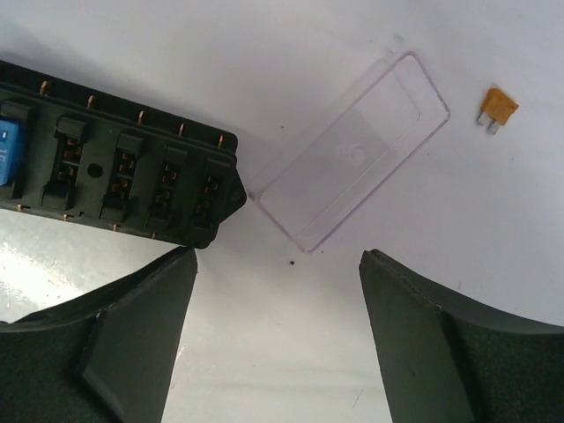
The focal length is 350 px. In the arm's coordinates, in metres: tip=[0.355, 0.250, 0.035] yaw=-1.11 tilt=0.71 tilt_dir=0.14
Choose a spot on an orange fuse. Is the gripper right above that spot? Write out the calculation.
Orange fuse: at (498, 107)
Spot straight below the gripper: (261, 242)
Offset right in the image ~ 0.130 m
Offset up in the image ~ 0.066 m
Image right, in the arm's axes = (cos(yaw), sin(yaw)) = (cos(-1.11), sin(-1.11)) = (0.445, -0.896)
Image up, in the arm's axes = (-sin(yaw), cos(yaw)) = (0.896, 0.445)
Move = offset right * image right + offset up * image up = 0.130 * (0.445, -0.896) + 0.066 * (0.896, 0.445) = (0.117, -0.087) m
Target = tip + move = (0.355, 0.250) + (0.117, -0.087) = (0.472, 0.163) m
Length of the move = sqrt(0.117**2 + (-0.087)**2) = 0.146 m
Lined up (within 0.02 m)? 0.146 >= 0.02, so no
